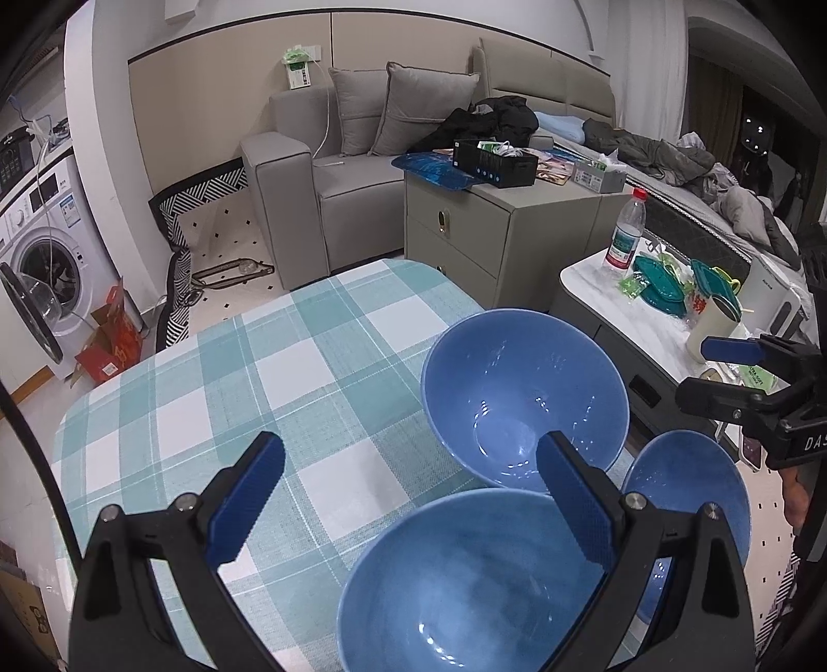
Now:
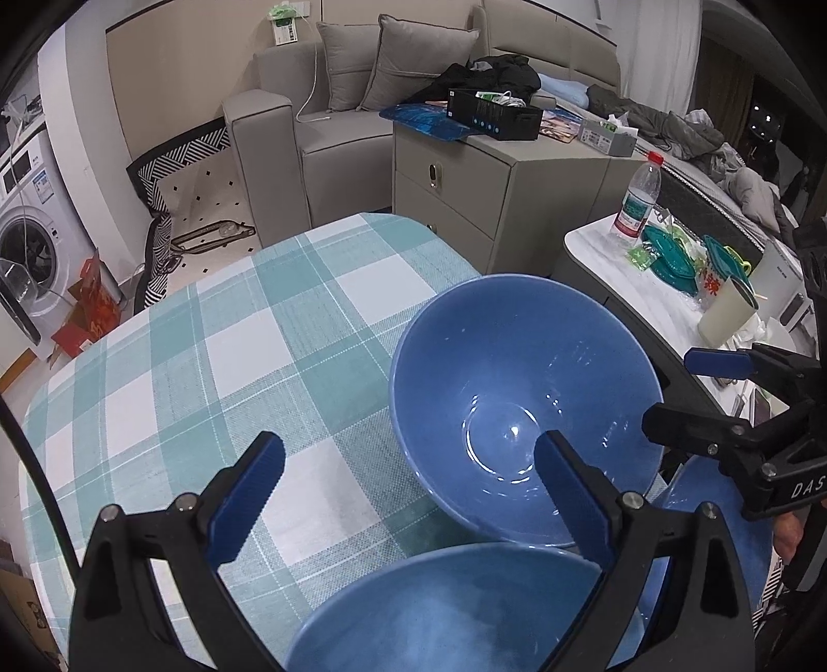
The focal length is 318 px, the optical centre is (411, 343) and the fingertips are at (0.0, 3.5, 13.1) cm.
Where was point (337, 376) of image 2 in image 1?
[372, 391]
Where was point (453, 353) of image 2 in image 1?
[464, 369]
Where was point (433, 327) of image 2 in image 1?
[450, 349]
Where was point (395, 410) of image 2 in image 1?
[428, 412]
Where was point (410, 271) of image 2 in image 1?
[427, 309]
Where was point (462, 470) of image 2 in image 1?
[477, 459]
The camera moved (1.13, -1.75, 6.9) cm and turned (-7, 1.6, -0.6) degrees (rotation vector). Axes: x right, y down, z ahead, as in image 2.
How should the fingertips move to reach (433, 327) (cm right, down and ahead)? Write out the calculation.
In image 1: (450, 349)
Lens distortion: small
With the camera's turn undone = (450, 349) rotated by (7, -1.6, 0.6) degrees = (441, 310)
Disparity in y = 310 − 327 = -17 px
Pixels from centre = 310 − 343 = -33 px
Depth = (focal length × move down − pixels from centre × move ahead) ÷ disparity = (318 × (-1.75) − (-33) × 6.9) ÷ (-17) = (-556.5 − (-227.7)) ÷ (-17) = -328.8 ÷ (-17) = 19.3 cm
Right of the camera = (x − centre x) × depth ÷ focal length = (433 − 411) × 19.3 ÷ 318 = 1.3 cm
Down from the camera = (y − centre y) × depth ÷ focal length = (327 − 343) × 19.3 ÷ 318 = -1.0 cm
Offset = (right, down, depth) − fingertips = (1.3, -1.0, 19.3) − (0.0, 3.5, 13.1) = (1.3, -4.5, 6.2) cm
Would the fingertips close on that exact spot? no
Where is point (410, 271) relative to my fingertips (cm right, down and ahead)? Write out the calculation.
In image 1: (427, 309)
Lens distortion: small
With the camera's turn undone = (427, 309) rotated by (7, -1.6, 0.6) degrees = (419, 269)
Disparity in x = 419 − 410 = 9 px, too small to triangulate
Estimated depth ≈ 32.6 cm
Right of the camera ≈ -0.1 cm
Down from the camera ≈ -7.6 cm
Offset = (right, down, depth) − fingertips = (-0.1, -7.6, 32.6) − (0.0, 3.5, 13.1) = (-0.1, -11.1, 19.5) cm
Would the fingertips close on that exact spot? no
